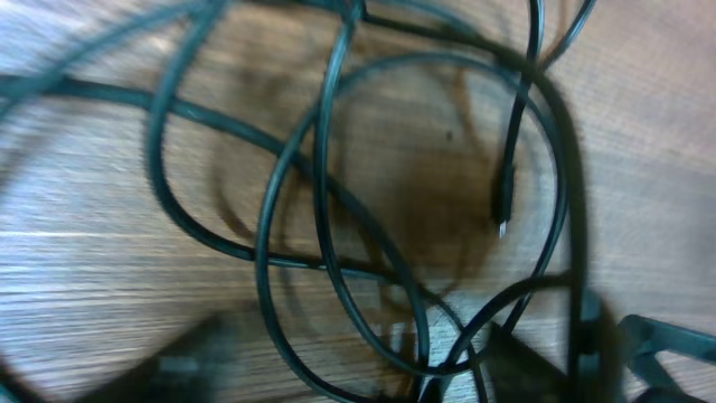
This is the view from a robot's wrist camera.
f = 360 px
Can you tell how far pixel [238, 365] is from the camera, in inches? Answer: 4.5
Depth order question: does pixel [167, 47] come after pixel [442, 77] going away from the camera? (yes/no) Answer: no
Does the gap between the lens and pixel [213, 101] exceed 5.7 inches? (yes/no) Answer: no
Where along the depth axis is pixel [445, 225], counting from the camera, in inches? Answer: 5.4
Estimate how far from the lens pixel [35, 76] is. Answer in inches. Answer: 3.2
